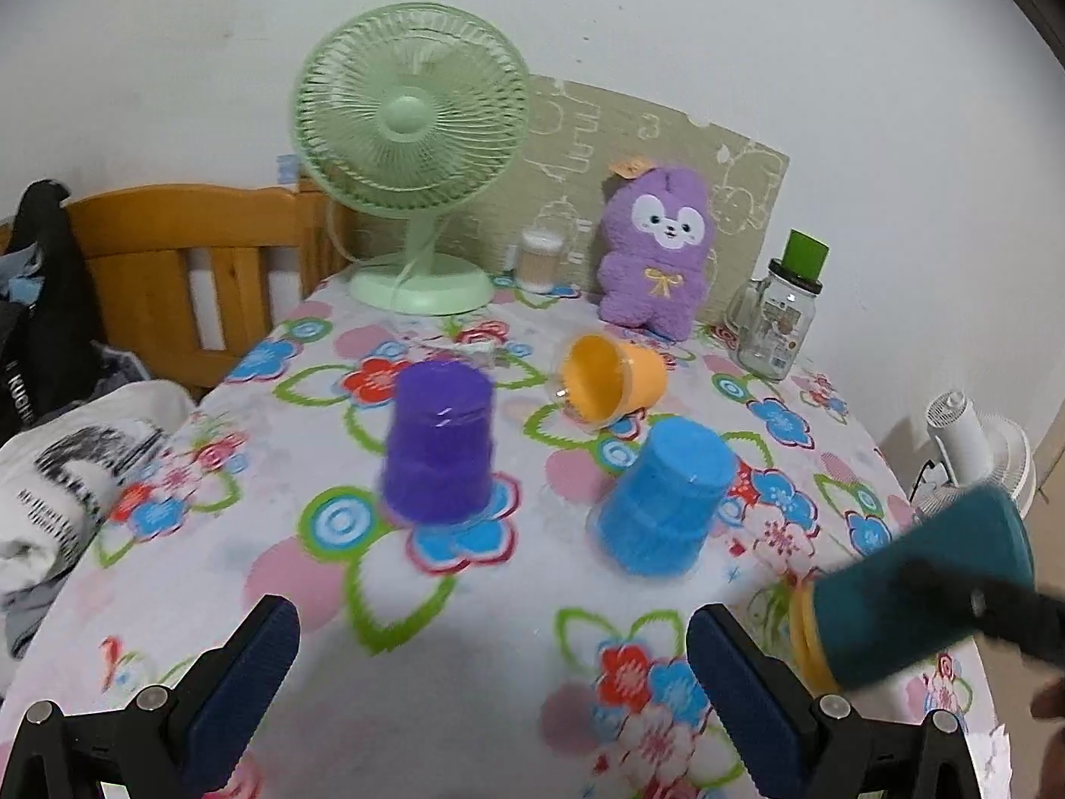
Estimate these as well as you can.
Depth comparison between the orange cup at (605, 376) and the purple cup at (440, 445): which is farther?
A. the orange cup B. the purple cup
A
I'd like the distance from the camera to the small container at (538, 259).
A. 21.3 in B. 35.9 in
A
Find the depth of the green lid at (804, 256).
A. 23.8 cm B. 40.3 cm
B
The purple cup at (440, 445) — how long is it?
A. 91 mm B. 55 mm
A
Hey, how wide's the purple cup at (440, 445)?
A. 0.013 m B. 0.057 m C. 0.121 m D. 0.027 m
B
